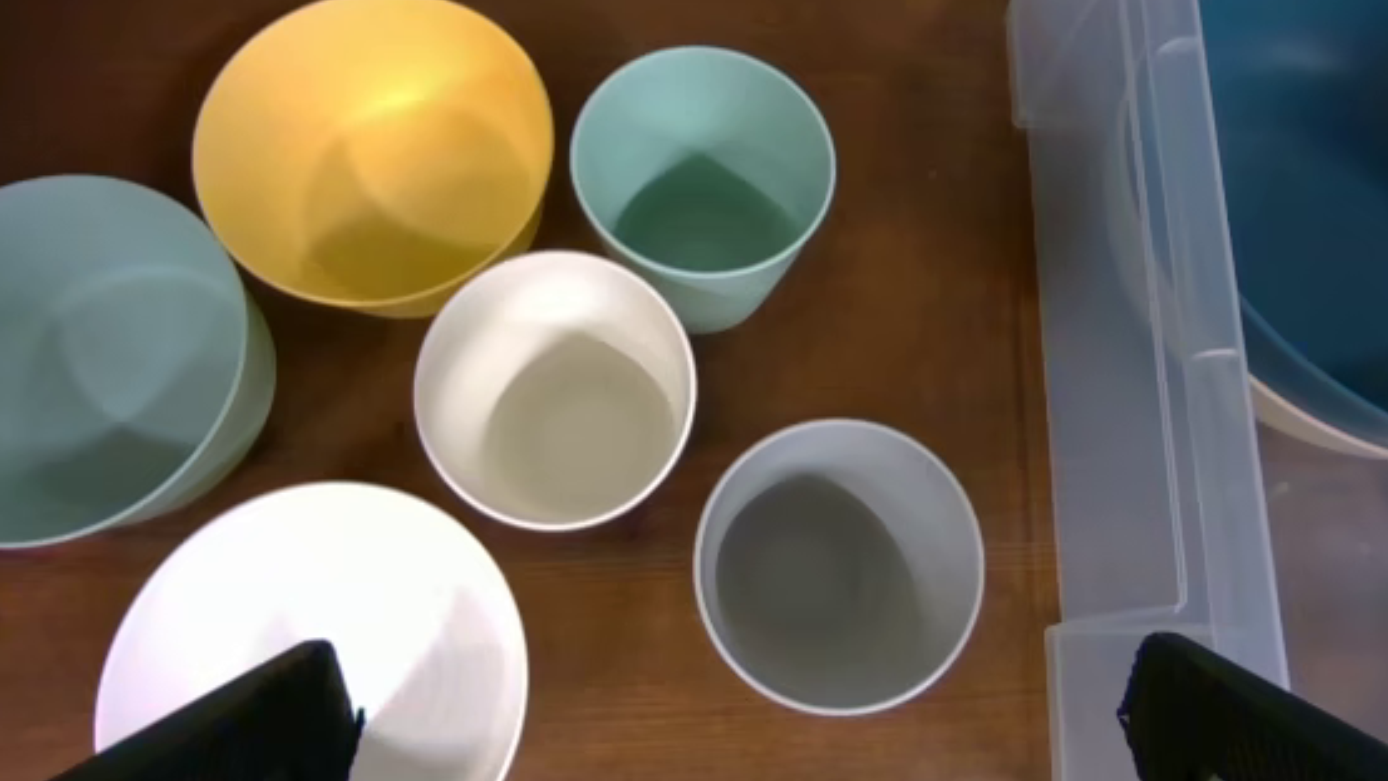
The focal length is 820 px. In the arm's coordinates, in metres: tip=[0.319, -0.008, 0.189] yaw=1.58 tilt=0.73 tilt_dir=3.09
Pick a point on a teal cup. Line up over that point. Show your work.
Teal cup: pixel (106, 342)
Spot straight below the gripper: (718, 649)
Gap right in the image: about -0.225 m
Gap up in the image: about 0.104 m
Image right, in the arm's axes = (cos(yaw), sin(yaw)) = (cos(1.58), sin(1.58)) = (-0.009, 1.000)
Image up, in the arm's axes = (-sin(yaw), cos(yaw)) = (-1.000, -0.009)
Move = gap right * image right + gap up * image up = -0.225 * (-0.009, 1.000) + 0.104 * (-1.000, -0.009) = (-0.102, -0.226) m
New position = tip + move = (0.319, -0.008) + (-0.102, -0.226) = (0.217, -0.234) m
Length of the move = sqrt((-0.102)^2 + (-0.226)^2) = 0.248 m
Lined up to begin with (within 0.02 m)? 0.248 >= 0.02, so no
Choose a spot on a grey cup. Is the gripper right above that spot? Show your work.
Grey cup: pixel (837, 541)
Spot straight below the gripper: (718, 649)
Gap right in the image: about 0.043 m
Gap up in the image: about 0.036 m
Image right, in the arm's axes = (cos(yaw), sin(yaw)) = (cos(1.58), sin(1.58)) = (-0.009, 1.000)
Image up, in the arm's axes = (-sin(yaw), cos(yaw)) = (-1.000, -0.009)
Move = gap right * image right + gap up * image up = 0.043 * (-0.009, 1.000) + 0.036 * (-1.000, -0.009) = (-0.036, 0.043) m
New position = tip + move = (0.319, -0.008) + (-0.036, 0.043) = (0.283, 0.035) m
Length of the move = sqrt((-0.036)^2 + 0.043^2) = 0.056 m
Lined up (within 0.02 m)? 0.056 >= 0.02, so no
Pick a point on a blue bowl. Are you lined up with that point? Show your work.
Blue bowl: pixel (1379, 56)
Spot straight below the gripper: (718, 649)
Gap right in the image: about 0.264 m
Gap up in the image: about 0.229 m
Image right, in the arm's axes = (cos(yaw), sin(yaw)) = (cos(1.58), sin(1.58)) = (-0.009, 1.000)
Image up, in the arm's axes = (-sin(yaw), cos(yaw)) = (-1.000, -0.009)
Move = gap right * image right + gap up * image up = 0.264 * (-0.009, 1.000) + 0.229 * (-1.000, -0.009) = (-0.231, 0.262) m
New position = tip + move = (0.319, -0.008) + (-0.231, 0.262) = (0.088, 0.254) m
Length of the move = sqrt((-0.231)^2 + 0.262^2) = 0.349 m
Lined up (within 0.02 m)? 0.349 >= 0.02, so no
